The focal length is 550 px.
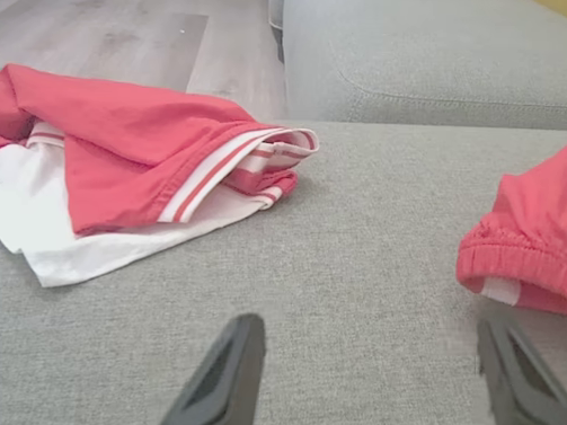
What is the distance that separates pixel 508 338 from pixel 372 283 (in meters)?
0.179

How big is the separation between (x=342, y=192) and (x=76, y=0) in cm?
248.7

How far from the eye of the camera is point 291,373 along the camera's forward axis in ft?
0.731

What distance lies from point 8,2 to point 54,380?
2.545 m

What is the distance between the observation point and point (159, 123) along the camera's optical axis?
352 mm

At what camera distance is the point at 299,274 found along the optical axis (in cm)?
27.5

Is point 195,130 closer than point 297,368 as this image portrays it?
No

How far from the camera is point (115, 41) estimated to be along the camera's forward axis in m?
2.033

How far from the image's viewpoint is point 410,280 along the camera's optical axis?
0.272 metres

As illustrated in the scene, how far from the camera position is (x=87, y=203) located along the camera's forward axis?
307 mm

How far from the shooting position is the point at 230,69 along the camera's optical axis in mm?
1844

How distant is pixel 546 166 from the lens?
0.271 meters

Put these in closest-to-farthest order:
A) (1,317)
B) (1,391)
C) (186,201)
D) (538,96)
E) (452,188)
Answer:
(1,391) < (1,317) < (186,201) < (452,188) < (538,96)

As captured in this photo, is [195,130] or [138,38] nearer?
[195,130]

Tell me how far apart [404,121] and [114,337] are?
525 millimetres

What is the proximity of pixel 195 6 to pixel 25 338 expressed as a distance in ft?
8.354

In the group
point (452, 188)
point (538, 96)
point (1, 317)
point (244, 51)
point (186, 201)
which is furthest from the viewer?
point (244, 51)

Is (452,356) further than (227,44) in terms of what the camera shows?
No

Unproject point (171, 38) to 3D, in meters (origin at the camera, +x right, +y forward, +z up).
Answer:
(-0.379, 2.091, 0.601)

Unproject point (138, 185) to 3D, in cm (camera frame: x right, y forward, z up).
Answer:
(-7.5, 31.0, 1.3)

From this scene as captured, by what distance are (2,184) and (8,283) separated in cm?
8.1

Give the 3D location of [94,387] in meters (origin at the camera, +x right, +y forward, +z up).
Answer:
(-0.073, 0.220, -0.068)

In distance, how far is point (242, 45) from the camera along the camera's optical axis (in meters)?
2.089
